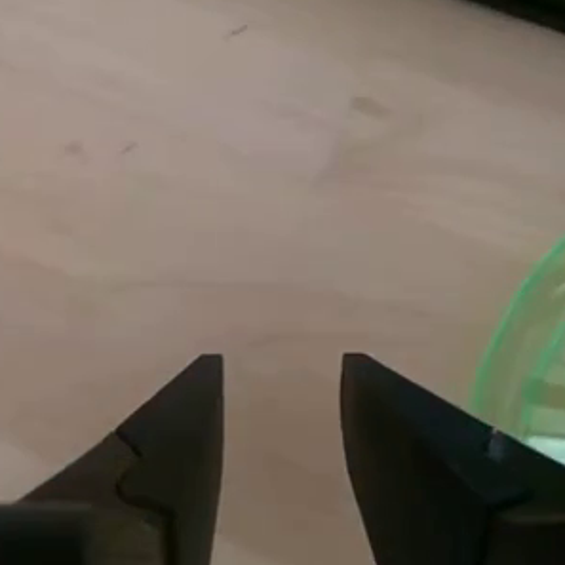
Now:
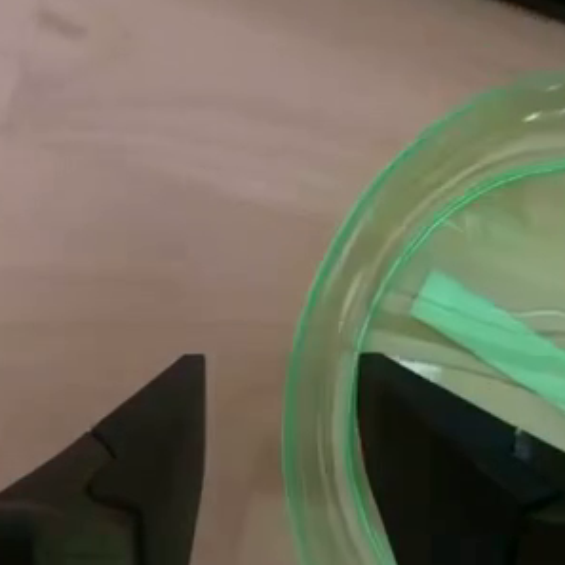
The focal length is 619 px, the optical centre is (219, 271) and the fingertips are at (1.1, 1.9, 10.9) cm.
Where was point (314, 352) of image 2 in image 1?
[490, 389]
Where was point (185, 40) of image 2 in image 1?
[466, 123]
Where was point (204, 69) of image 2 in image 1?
[479, 146]
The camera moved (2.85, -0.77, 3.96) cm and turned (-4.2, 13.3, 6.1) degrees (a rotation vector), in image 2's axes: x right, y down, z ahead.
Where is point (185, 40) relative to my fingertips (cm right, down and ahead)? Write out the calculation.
Same point in image 1: (466, 123)
Lens distortion: small
With the camera's turn undone = (466, 123) rotated by (4.2, -13.3, -6.1) degrees = (296, 67)
Parallax in x = 296 - 185 = 111 px
Pixels from centre = 296 - 219 = 77 px
Depth = (focal length * move right - pixels from centre * move ahead) / parallax = (619 * 2.85 - 77 * 3.96) / 111 = (1764.15 - 304.92) / 111 = 1459.23 / 111 = 13.1 cm
Right of the camera = (x - centre x) * depth / focal length = (185 - 219) * 13.1 / 619 = -0.7 cm
Down from the camera = (y - centre y) * depth / focal length = (40 - 271) * 13.1 / 619 = -4.9 cm
From the fingertips = (right, down, depth) - fingertips = (-0.7, -4.9, 13.1) - (1.1, 1.9, 10.9) = (-1.8, -6.8, 2.2) cm
Between the fingers? no
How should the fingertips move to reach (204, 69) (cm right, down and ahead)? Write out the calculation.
Same point in image 1: (479, 146)
Lens distortion: small
With the camera's turn undone = (479, 146) rotated by (4.2, -13.3, -6.1) degrees = (310, 89)
Parallax in x = 310 - 204 = 106 px
Pixels from centre = 310 - 219 = 91 px
Depth = (focal length * move right - pixels from centre * move ahead) / parallax = (619 * 2.85 - 91 * 3.96) / 106 = (1764.15 - 360.36) / 106 = 1403.79 / 106 = 13.2 cm
Right of the camera = (x - centre x) * depth / focal length = (204 - 219) * 13.2 / 619 = -0.3 cm
Down from the camera = (y - centre y) * depth / focal length = (69 - 271) * 13.2 / 619 = -4.3 cm
From the fingertips = (right, down, depth) - fingertips = (-0.3, -4.3, 13.2) - (1.1, 1.9, 10.9) = (-1.4, -6.2, 2.3) cm
Between the fingers? no
